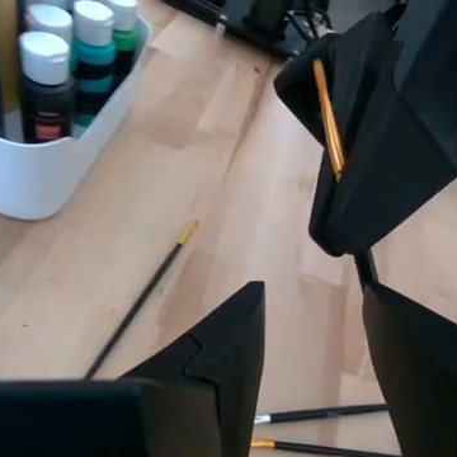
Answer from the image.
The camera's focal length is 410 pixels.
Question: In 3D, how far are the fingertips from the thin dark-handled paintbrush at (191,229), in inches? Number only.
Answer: 10.0

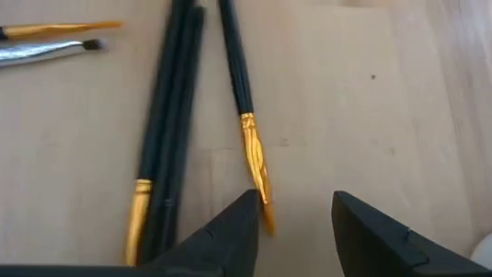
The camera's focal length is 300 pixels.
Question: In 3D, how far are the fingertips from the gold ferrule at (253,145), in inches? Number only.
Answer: 1.3

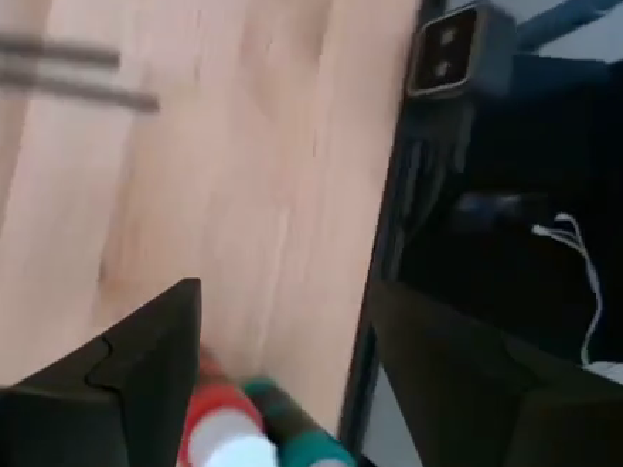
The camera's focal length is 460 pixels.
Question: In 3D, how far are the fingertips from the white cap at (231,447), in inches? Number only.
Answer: 2.7

